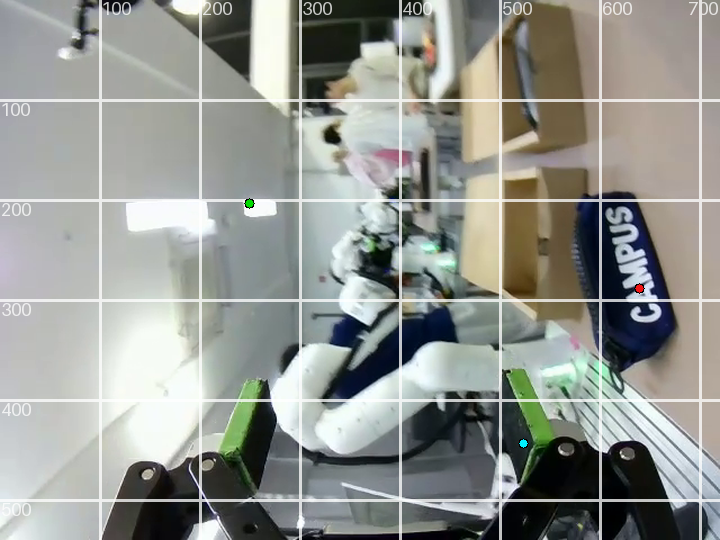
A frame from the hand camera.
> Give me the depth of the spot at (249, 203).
4.11 metres
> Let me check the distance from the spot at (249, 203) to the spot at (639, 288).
4.07 metres
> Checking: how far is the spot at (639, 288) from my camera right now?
0.39 metres
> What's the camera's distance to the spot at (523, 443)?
0.10 metres
